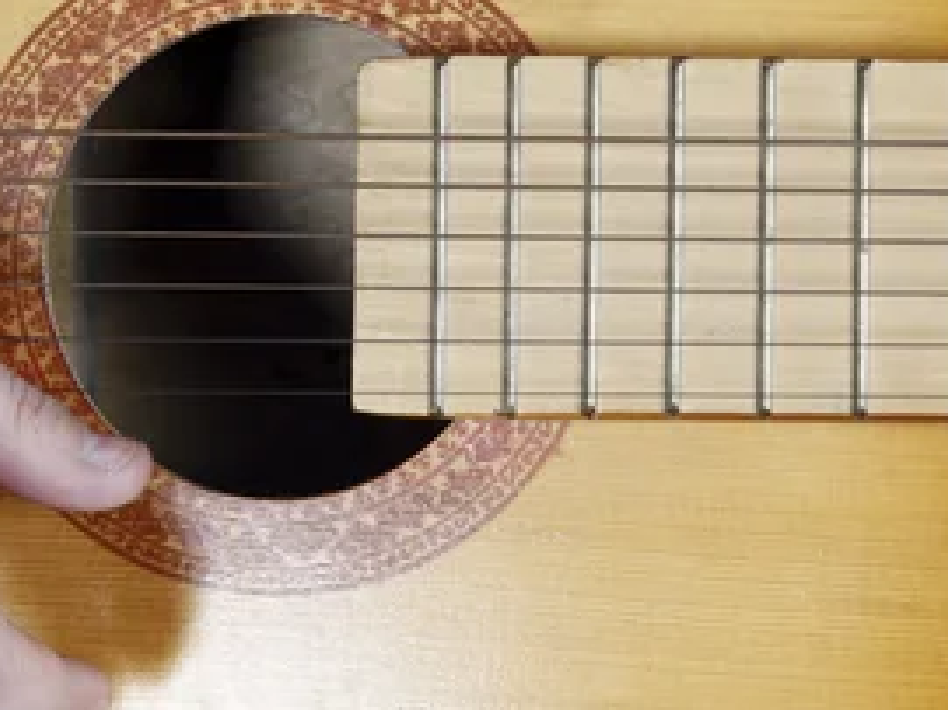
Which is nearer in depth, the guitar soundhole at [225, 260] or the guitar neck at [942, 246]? I'd say the guitar neck.
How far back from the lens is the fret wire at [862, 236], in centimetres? 48.3 centimetres from the camera.
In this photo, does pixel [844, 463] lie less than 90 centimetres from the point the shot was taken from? yes
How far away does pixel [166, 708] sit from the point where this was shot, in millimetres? Close to 492 millimetres.
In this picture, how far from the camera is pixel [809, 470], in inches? Around 19.3 inches.
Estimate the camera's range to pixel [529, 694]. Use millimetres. 491 millimetres, roughly.
